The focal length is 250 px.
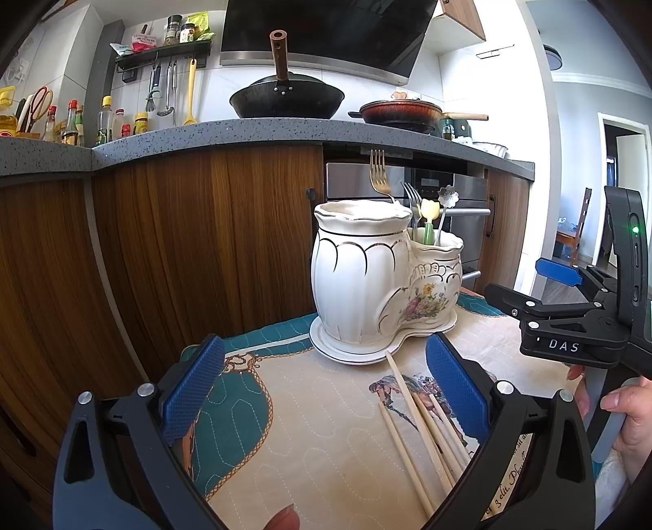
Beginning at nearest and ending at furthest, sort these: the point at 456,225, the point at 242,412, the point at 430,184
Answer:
the point at 242,412
the point at 430,184
the point at 456,225

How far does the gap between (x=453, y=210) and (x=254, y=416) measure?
24.96 inches

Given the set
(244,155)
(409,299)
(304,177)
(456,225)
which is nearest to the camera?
(409,299)

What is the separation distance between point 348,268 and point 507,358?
22.0 centimetres

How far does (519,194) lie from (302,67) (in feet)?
3.55

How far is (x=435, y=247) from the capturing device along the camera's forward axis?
0.22 m

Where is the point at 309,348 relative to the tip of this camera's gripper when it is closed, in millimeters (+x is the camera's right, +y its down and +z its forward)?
(-14, 53, 134)

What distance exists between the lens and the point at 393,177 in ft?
1.75

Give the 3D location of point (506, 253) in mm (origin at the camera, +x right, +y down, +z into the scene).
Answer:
(785, -61, 862)

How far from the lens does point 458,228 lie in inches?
26.39

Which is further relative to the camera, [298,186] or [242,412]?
[298,186]

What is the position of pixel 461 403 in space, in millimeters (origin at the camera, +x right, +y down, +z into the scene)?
(51, 50, 72)

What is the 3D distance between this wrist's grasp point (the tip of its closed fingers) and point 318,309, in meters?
0.10

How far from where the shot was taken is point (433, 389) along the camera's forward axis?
0.656 ft

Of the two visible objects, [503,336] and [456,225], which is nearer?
[503,336]

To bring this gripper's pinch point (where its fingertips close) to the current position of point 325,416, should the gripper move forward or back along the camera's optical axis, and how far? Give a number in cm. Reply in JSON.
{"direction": "forward", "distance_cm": 5.1}

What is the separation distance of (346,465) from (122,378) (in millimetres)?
460

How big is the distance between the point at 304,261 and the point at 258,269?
0.315ft

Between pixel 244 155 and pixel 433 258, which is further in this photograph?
pixel 244 155

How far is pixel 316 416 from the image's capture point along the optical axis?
0.594 feet

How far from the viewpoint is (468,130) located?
1006 mm

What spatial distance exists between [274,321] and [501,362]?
0.44m

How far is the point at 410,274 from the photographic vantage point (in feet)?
0.69

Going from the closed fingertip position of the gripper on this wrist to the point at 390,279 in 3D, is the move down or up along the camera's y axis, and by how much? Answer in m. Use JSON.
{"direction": "up", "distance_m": 0.025}

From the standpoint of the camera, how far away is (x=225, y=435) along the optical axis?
154mm

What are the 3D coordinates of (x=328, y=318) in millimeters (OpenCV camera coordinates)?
(5, 45, 223)

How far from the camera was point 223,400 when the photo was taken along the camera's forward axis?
0.617 feet
